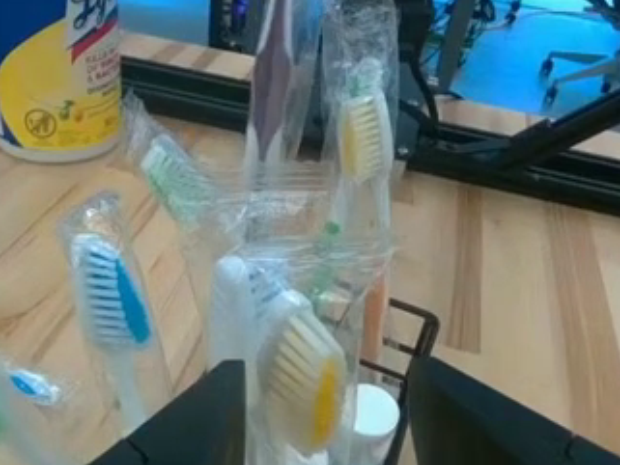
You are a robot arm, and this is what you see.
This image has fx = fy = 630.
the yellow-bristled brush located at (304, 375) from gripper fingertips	5 mm
